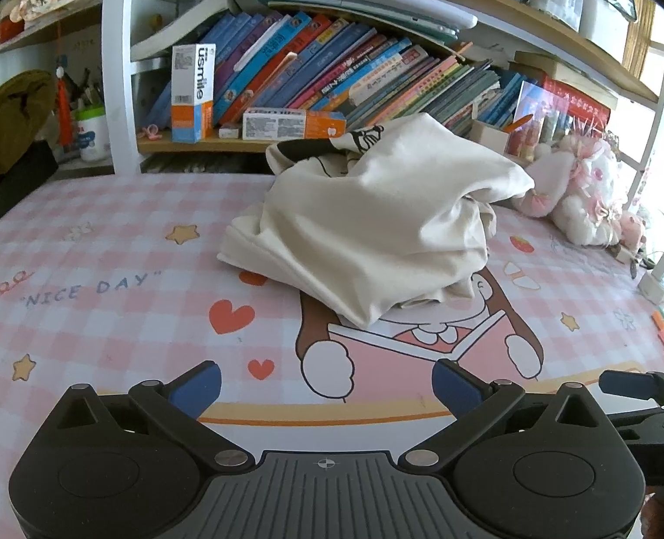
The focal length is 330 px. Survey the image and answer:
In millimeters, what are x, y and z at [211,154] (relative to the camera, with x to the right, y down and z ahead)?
(-190, -185, 471)

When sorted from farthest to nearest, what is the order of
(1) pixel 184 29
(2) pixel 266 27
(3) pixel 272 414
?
(2) pixel 266 27
(1) pixel 184 29
(3) pixel 272 414

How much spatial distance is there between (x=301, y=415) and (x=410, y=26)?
1.515 ft

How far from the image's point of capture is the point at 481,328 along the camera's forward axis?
0.245 m

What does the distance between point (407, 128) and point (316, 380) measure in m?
0.212

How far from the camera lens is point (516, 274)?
316mm

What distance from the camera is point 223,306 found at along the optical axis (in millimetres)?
230

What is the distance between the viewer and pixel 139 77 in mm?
365

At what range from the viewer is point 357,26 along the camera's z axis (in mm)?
378

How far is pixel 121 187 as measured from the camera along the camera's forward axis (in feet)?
1.214

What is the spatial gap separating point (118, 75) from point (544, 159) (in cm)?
63.7

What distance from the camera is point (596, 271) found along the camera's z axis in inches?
14.09

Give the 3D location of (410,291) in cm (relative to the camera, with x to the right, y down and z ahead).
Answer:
(5.8, 1.6, 23.4)

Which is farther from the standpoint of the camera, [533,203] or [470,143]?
[533,203]

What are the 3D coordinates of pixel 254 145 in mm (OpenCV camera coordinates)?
(-106, -173, 419)

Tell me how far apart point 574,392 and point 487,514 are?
5.7cm

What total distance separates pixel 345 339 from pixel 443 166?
0.155m

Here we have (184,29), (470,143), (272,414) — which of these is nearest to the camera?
(272,414)

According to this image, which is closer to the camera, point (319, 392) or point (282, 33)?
point (319, 392)

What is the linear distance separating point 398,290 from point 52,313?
282 mm

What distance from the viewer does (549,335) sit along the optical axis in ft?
0.808

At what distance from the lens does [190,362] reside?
0.187 meters

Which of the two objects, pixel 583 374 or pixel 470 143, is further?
pixel 470 143
